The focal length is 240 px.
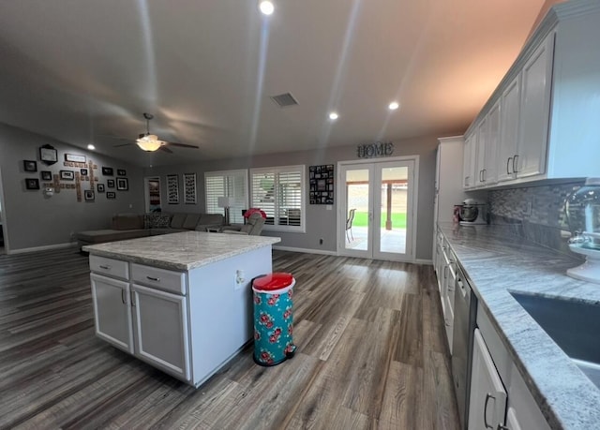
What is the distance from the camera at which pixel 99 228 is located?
7.32 metres

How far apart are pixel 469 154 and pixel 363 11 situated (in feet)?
7.25

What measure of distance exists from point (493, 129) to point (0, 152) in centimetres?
917

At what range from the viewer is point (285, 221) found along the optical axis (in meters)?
6.09

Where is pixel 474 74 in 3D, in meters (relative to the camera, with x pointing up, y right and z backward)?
(1.60, 1.98, -2.77)

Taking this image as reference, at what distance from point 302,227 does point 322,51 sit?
3844 mm

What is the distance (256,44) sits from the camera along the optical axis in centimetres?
258

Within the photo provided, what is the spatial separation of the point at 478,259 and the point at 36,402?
9.96 feet

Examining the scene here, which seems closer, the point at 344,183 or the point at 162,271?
the point at 162,271

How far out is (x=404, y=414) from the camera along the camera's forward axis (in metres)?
1.51

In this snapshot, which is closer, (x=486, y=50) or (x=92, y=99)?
(x=486, y=50)

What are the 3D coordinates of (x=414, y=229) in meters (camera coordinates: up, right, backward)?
(-0.27, 2.21, -4.70)

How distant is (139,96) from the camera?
385 cm

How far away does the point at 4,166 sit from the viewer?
5.59 metres

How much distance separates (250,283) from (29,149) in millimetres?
7556

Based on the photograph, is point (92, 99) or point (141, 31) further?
point (92, 99)

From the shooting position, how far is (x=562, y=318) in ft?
3.29

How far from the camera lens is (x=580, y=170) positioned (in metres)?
1.25

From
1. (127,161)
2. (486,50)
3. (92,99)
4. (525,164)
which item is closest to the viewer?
(525,164)

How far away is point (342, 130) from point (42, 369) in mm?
4734

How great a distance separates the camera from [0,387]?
1736mm

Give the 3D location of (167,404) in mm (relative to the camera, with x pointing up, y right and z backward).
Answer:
(-1239, -868, -1600)

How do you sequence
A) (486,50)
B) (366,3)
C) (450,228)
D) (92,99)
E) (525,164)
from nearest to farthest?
(525,164)
(366,3)
(486,50)
(450,228)
(92,99)
